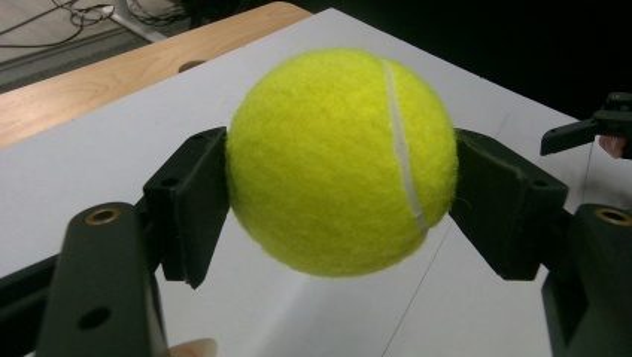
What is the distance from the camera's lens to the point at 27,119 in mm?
294

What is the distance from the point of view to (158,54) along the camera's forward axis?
0.395 m

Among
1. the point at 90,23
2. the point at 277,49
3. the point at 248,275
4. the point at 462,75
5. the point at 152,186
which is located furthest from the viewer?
the point at 90,23

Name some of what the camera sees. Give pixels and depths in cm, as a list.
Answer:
- fuzzy yellow tennis ball (342, 159): 7.9 cm

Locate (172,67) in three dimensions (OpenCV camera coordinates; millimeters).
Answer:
(-170, -132, 381)

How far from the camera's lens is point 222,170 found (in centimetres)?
10.1

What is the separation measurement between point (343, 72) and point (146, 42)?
74.49 inches

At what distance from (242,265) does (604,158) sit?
1.328 ft

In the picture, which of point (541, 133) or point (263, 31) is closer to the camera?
point (541, 133)

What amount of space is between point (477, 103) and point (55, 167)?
42.8 centimetres

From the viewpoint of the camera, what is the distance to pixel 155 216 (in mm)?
76

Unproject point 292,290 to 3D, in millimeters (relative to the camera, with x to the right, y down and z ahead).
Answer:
(-15, 71, 204)

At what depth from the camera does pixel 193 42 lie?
42.6 cm

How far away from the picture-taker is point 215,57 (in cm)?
40.9

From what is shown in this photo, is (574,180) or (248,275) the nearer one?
(248,275)

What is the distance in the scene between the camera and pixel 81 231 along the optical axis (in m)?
0.067

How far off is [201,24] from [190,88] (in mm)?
1742

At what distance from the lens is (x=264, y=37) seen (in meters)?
0.418
